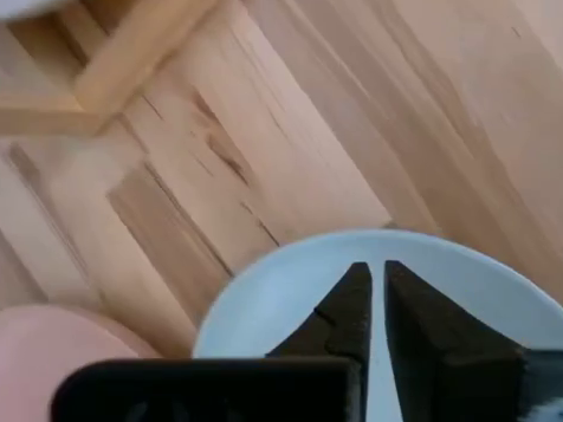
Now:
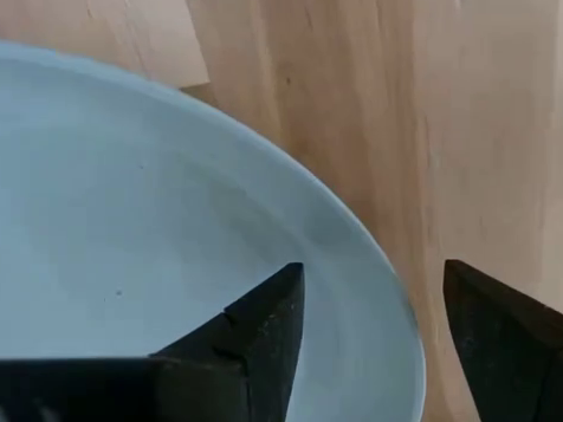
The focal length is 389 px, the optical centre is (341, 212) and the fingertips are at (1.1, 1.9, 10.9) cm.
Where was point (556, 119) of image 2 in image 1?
out of view
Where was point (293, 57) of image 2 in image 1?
[429, 186]
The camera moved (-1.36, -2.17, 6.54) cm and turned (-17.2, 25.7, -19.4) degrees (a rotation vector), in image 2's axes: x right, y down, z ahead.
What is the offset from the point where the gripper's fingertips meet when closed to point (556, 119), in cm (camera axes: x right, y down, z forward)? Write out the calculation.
Same point in image 1: out of view, so can't triangulate
Depth by eye: about 10.3 cm
Right of the camera = (x - centre x) * depth / focal length = (556 - 341) * 10.3 / 389 = 5.7 cm
Down from the camera = (y - centre y) * depth / focal length = (119 - 212) * 10.3 / 389 = -2.5 cm
From the fingertips = (right, down, depth) - fingertips = (5.7, -2.5, 10.3) - (1.1, 1.9, 10.9) = (4.6, -4.4, -0.6) cm
Between the fingers? no
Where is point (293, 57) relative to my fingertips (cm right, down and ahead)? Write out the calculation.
Same point in image 1: (429, 186)
Lens distortion: small
Corrected for the turn = (429, 186) rotated by (17.2, -25.7, 19.4) degrees = (279, 66)
Parallax in x = 279 - 293 = -14 px
Pixels from centre = 279 - 341 = -62 px
Depth = (focal length * move right - pixels from centre * move ahead) / parallax = (389 * (-1.36) - (-62) * 6.54) / (-14) = (-529.04 - (-405.48)) / (-14) = -123.56 / (-14) = 8.8 cm
Right of the camera = (x - centre x) * depth / focal length = (293 - 341) * 8.8 / 389 = -1.1 cm
Down from the camera = (y - centre y) * depth / focal length = (57 - 212) * 8.8 / 389 = -3.5 cm
From the fingertips = (right, down, depth) - fingertips = (-1.1, -3.5, 8.8) - (1.1, 1.9, 10.9) = (-2.2, -5.4, -2.1) cm
Between the fingers? no
